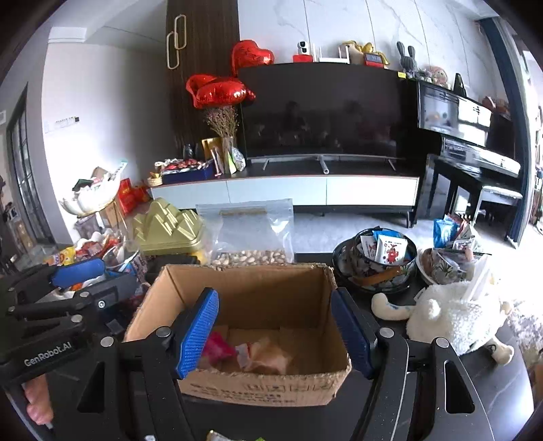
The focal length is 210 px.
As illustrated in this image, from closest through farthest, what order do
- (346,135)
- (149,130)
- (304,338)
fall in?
1. (304,338)
2. (346,135)
3. (149,130)

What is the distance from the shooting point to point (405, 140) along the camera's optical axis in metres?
1.295

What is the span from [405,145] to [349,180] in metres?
0.674

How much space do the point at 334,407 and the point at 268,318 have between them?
180mm

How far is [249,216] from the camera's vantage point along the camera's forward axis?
0.415 meters

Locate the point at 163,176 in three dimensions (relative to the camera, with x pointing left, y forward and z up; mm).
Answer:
(818, 1350, 418)

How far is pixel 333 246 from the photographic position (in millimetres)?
1234

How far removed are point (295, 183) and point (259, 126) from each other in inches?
20.98

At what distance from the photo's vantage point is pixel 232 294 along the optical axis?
29.2cm

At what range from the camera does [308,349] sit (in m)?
0.294

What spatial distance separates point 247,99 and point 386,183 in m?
1.123

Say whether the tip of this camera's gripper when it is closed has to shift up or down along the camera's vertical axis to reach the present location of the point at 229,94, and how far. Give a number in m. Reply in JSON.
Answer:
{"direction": "up", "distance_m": 0.879}

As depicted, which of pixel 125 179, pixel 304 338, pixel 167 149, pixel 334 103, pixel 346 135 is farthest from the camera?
pixel 167 149

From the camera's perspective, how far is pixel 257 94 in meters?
1.244

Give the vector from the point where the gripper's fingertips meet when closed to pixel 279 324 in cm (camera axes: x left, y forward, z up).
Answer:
(-0.6, 19.5, -11.5)

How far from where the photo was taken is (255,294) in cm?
29.0

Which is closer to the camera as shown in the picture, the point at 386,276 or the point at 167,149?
the point at 386,276

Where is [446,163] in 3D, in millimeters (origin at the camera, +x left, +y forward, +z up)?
(-1482, 1280, 610)

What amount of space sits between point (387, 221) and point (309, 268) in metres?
1.413

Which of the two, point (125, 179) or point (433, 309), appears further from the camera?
point (125, 179)

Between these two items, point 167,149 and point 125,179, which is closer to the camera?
point 125,179

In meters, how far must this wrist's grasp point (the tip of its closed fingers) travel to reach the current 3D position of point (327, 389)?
0.131

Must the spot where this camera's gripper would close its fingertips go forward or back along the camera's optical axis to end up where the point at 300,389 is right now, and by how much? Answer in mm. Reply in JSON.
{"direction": "forward", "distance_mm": 27}

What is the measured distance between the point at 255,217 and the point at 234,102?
108.1cm

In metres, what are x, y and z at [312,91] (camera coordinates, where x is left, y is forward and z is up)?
(-0.260, 1.199, 0.993)

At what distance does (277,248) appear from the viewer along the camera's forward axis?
0.444 meters

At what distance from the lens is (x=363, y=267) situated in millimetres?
393
